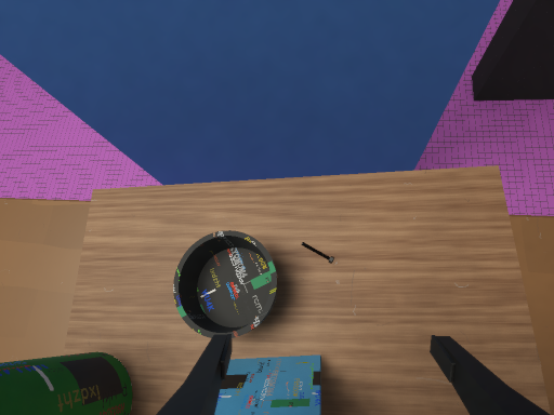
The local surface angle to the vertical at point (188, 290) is 8 deg.
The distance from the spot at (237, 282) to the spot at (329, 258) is 71 mm.
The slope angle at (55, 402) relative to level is 90 deg.
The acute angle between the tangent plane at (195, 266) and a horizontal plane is 82 deg.
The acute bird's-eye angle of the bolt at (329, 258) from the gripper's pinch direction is 31 deg.
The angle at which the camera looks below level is 70 deg.
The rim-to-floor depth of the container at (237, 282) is 26 mm.
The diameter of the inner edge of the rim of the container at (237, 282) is 65 mm.
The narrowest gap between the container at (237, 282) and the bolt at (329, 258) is 26 mm.
